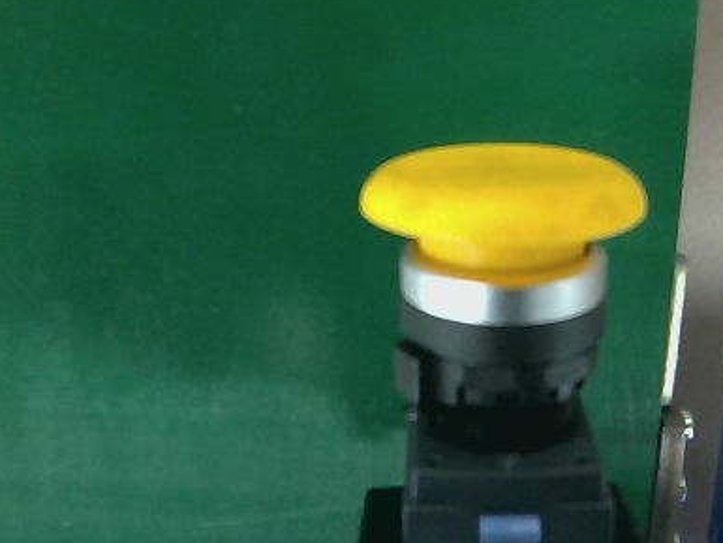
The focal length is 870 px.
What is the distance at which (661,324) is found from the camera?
6.97 inches

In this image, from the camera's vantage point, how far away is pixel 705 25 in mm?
236

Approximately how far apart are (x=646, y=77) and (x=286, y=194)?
3.02 inches

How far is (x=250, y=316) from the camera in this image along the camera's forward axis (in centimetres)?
18.5

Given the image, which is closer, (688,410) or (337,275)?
(337,275)

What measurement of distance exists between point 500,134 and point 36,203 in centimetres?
9.6

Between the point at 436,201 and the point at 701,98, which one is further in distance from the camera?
the point at 701,98

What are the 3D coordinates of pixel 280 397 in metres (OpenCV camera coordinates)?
(-0.017, 0.027, 0.188)

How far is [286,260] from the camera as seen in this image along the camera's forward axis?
7.18 inches

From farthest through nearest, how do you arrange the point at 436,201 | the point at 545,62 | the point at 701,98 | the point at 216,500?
1. the point at 701,98
2. the point at 216,500
3. the point at 545,62
4. the point at 436,201

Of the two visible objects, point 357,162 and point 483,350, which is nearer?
point 483,350

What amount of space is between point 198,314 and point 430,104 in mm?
65

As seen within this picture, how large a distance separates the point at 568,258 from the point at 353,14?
0.232ft

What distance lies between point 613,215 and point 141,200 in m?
0.098

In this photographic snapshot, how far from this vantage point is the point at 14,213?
0.602 ft

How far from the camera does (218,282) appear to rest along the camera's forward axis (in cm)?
18.4

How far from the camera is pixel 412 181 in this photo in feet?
0.452

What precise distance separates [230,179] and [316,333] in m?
0.037

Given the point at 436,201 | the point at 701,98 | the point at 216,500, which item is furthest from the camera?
the point at 701,98

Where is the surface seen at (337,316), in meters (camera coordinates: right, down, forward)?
(-0.005, 0.009, 0.184)

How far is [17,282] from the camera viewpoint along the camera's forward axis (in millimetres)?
186

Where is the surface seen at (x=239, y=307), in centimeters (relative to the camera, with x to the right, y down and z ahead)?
(-2.5, 0.7, 18.5)

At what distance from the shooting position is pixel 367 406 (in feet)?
0.612
